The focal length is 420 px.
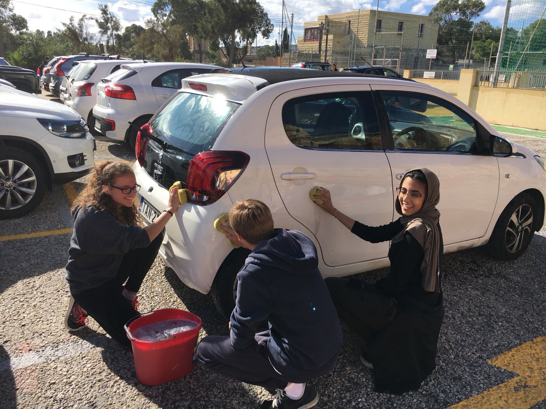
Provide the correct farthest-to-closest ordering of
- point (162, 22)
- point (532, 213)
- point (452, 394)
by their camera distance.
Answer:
point (162, 22)
point (532, 213)
point (452, 394)

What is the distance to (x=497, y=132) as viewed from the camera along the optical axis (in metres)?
3.84

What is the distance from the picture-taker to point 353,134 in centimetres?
308

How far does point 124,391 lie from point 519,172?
3.64 meters

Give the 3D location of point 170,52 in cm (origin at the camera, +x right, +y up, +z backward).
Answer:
(-1139, 1697, -4700)

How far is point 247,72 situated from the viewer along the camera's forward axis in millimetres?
3236

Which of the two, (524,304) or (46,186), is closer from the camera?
(524,304)

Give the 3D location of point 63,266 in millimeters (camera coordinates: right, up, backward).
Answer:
(-1904, -567, -3844)

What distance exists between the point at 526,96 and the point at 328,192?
46.4ft

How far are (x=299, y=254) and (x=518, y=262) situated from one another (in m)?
3.13

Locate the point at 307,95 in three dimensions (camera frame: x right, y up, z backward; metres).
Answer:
(0.24, 0.75, -2.91)

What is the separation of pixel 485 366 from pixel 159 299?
93.3 inches

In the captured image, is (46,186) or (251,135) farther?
(46,186)

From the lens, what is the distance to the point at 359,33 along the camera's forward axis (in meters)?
62.5

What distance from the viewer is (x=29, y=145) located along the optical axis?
16.6 feet

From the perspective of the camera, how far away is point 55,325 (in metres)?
3.00

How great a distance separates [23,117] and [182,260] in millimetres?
3523

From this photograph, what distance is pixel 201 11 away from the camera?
185ft

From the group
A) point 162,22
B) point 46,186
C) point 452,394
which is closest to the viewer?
point 452,394

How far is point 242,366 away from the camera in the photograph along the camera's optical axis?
7.32 feet

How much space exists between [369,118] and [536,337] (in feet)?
6.50

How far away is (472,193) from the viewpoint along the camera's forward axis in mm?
3551

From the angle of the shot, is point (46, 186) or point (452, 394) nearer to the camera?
point (452, 394)
